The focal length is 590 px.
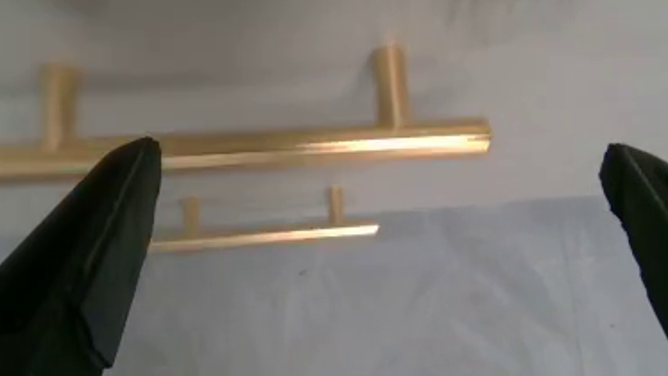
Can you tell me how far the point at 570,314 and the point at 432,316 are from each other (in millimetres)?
139

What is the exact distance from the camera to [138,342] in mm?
550

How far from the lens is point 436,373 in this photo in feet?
1.839

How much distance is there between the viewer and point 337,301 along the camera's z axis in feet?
1.849

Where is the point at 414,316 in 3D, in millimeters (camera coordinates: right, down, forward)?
(77, 123, 566)

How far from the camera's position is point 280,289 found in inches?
22.12

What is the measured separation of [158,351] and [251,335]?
0.284 ft

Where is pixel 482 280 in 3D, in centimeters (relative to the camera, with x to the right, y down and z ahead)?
(14.6, 9.1, 57.5)

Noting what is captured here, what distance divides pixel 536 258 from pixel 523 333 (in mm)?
75

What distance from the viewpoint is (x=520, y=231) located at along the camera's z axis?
585mm

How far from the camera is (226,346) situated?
0.552 metres

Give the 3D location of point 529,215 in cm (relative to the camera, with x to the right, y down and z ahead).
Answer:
(19.6, 2.8, 58.7)

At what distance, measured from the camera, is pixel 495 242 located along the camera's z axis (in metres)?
0.582

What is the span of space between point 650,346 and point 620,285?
66 mm

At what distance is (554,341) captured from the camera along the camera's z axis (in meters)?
0.571

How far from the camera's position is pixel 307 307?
561 mm
